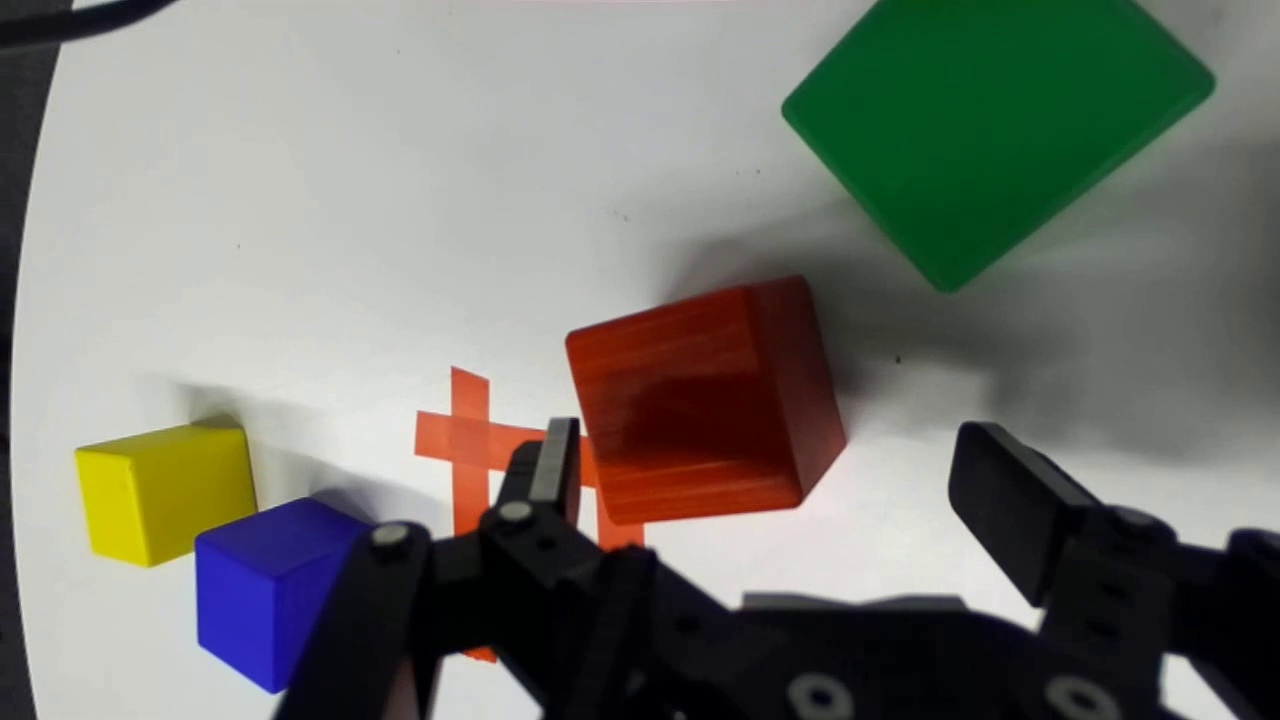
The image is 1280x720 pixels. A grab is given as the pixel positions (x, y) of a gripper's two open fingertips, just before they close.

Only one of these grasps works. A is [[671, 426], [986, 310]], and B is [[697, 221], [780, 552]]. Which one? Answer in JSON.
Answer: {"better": "B", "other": "finger_hits_object"}

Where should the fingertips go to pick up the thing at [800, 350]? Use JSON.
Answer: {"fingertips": [[696, 245], [747, 532]]}

